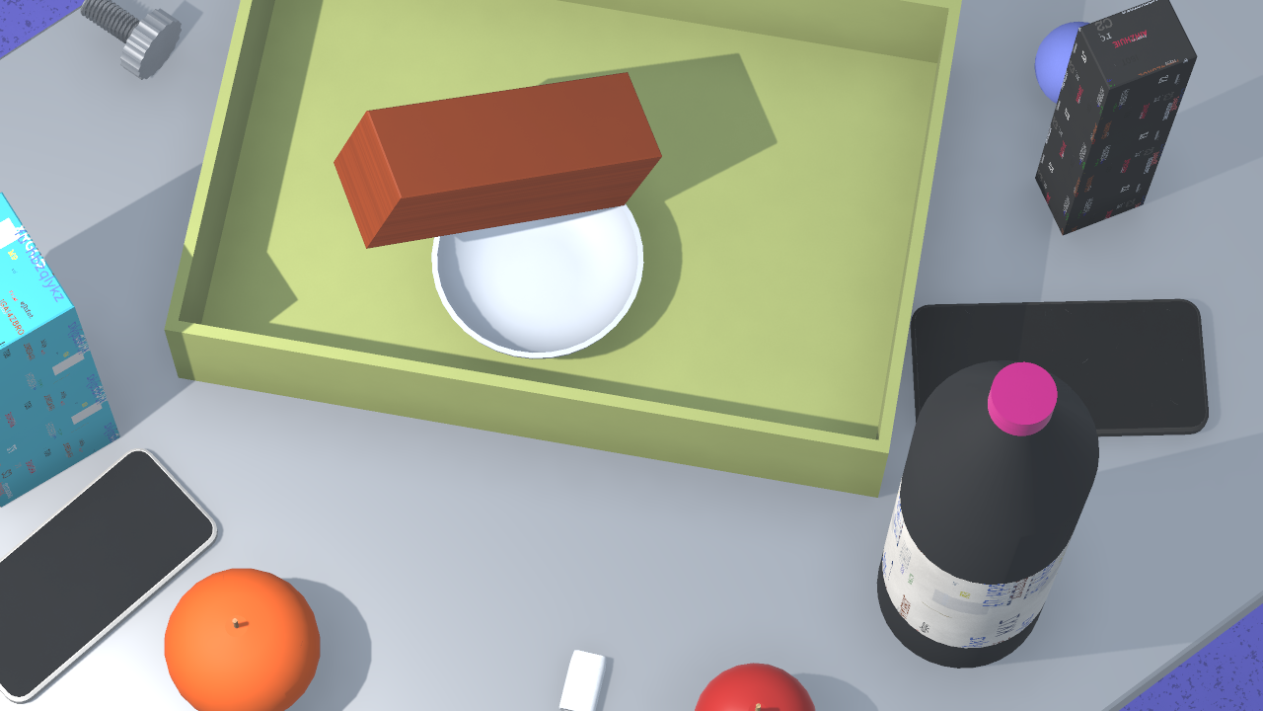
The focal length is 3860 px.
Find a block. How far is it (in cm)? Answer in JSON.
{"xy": [495, 159], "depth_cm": 198.4}
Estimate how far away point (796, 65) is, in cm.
213.1
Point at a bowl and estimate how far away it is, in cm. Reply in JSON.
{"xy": [542, 280], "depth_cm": 208.2}
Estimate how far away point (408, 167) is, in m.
1.961
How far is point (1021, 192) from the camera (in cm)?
211.1
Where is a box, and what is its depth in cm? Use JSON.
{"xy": [1114, 114], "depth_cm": 195.2}
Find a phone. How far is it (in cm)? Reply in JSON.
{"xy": [94, 569], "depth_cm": 202.3}
